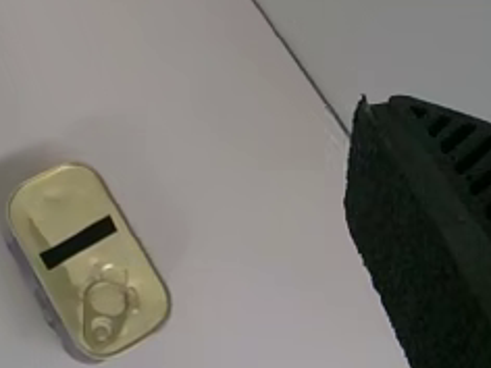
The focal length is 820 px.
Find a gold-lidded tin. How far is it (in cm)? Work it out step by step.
Location: (98, 287)
Edges: (35, 178), (131, 346)
Apparent size = √((131 - 35)² + (346 - 178)²) = 193 px
Actual size ≈ 9.9 cm
Depth = focal length · actual size / apparent size = 820 · 9.9 / 193 = 42.1 cm
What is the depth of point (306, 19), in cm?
54.0
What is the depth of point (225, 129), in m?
0.526
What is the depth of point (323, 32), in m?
0.530
